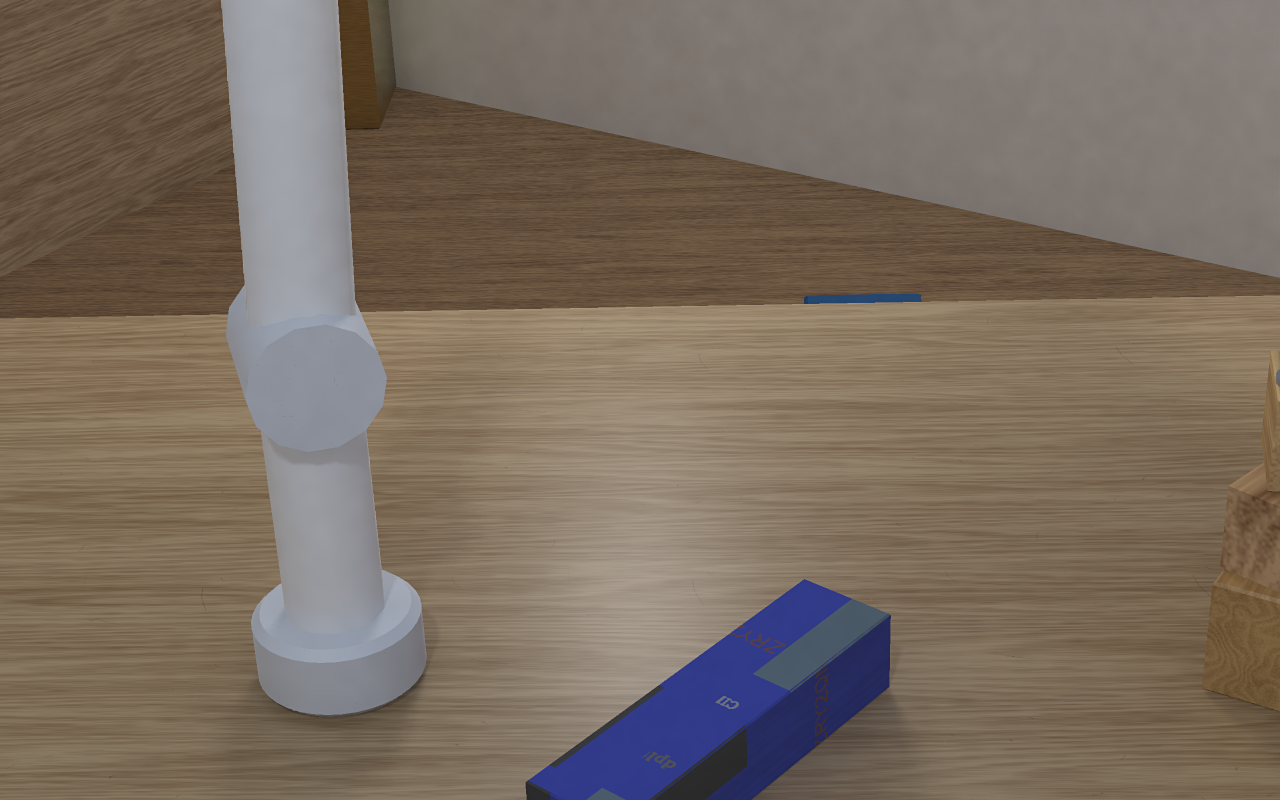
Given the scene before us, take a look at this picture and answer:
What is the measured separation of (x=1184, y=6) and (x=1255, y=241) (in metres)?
0.383

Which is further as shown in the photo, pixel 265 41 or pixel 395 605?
pixel 395 605

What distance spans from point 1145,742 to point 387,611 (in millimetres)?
325

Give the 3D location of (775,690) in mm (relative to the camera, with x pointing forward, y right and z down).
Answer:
(888, 54, 117)

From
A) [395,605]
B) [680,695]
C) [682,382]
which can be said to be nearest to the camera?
[680,695]

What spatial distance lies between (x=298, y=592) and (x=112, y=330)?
16.02 inches

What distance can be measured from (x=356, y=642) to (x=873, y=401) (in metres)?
0.359

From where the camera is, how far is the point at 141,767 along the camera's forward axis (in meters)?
0.923

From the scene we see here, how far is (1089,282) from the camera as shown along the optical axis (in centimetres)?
343.2

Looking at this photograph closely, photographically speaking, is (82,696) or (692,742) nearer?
(692,742)

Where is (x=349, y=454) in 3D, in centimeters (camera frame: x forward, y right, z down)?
(90.9, -11.9, 2.2)

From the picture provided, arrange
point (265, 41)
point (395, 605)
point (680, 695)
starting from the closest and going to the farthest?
point (265, 41)
point (680, 695)
point (395, 605)

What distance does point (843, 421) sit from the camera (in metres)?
1.161

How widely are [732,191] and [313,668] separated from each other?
2.920m

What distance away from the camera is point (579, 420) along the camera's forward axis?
117.2cm

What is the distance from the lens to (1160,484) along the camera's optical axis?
1.092 meters

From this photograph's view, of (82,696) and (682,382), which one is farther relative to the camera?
(682,382)

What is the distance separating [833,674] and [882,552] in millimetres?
147

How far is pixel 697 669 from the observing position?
90.3 cm

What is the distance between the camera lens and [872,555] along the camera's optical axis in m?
1.045

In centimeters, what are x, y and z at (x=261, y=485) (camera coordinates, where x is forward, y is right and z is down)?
(112.5, -19.3, 4.3)

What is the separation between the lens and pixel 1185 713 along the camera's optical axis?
3.047 ft

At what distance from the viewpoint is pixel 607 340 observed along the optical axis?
1.254 metres
